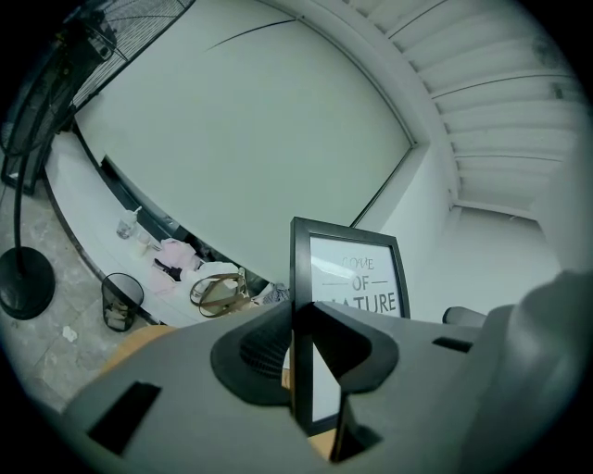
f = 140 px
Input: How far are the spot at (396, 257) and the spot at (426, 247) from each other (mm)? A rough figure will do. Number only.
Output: 1573
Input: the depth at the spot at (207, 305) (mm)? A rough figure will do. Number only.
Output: 612
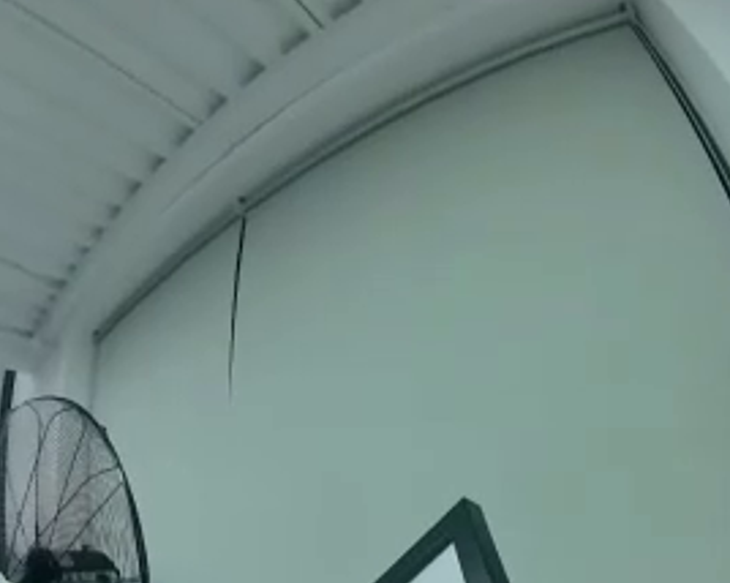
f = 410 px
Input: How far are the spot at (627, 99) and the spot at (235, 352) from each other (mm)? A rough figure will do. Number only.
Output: 1584
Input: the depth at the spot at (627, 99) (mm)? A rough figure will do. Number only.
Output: 1069
